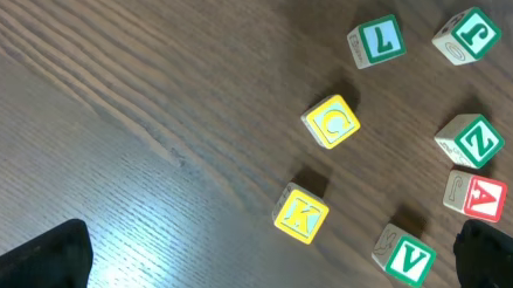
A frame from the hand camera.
For it to be horizontally centred in the picture, the light-wood cube at x=375, y=38 would have to travel to the left.
the on-screen vertical direction for getting the yellow-faced cube at x=331, y=121 to the light-wood cube at x=375, y=38 is up
